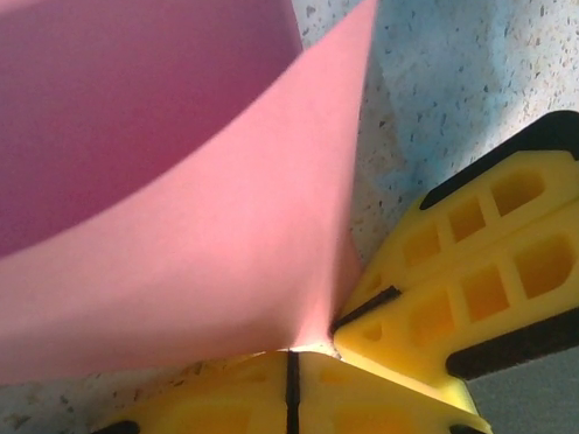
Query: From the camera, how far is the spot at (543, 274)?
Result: Its depth is about 8.1 centimetres.
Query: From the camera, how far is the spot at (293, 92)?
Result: Its depth is about 8.1 centimetres.
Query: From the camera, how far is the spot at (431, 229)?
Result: Its depth is about 10.5 centimetres.
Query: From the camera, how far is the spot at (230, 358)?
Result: Its depth is about 8.8 centimetres.
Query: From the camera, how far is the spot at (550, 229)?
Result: Its depth is about 8.0 centimetres.
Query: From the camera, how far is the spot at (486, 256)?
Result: Its depth is about 8.7 centimetres.
